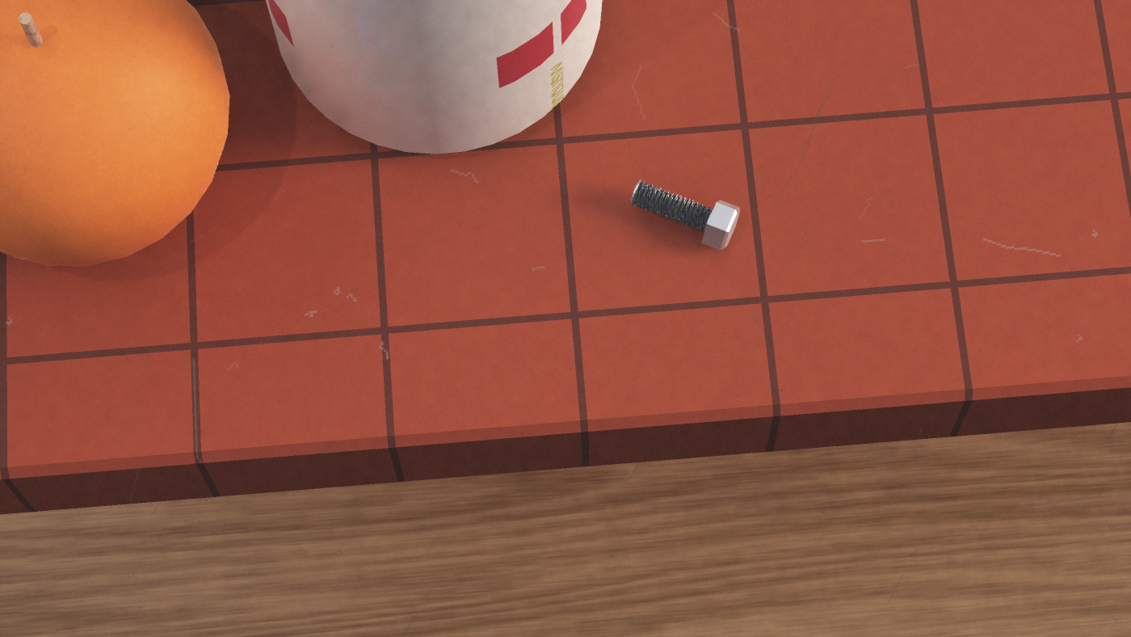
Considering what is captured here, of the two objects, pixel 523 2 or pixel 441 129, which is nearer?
pixel 523 2

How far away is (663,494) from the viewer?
45.72 inches

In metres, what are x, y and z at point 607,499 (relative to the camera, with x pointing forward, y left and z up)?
(1.161, -0.019, -0.084)

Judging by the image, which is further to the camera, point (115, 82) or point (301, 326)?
point (301, 326)

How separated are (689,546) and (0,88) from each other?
0.70 meters

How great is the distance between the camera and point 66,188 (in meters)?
0.49

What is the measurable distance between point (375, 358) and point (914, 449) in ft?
2.20

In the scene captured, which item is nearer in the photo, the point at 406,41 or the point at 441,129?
the point at 406,41

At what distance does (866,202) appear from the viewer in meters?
0.54

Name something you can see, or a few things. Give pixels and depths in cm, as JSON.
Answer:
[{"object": "bolt", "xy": [690, 213], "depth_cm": 53.3}]

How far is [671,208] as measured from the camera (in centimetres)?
53.3

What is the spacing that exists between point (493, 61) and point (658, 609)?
0.67 metres

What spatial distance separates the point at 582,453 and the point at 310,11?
11.6cm

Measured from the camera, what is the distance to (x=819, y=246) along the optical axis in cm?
53.7

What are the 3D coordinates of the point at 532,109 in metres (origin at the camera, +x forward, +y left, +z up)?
(0.534, 0.007, 0.045)

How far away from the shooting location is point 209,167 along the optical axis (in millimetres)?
513

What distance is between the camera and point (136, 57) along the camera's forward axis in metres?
0.49

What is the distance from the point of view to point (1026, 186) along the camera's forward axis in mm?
541
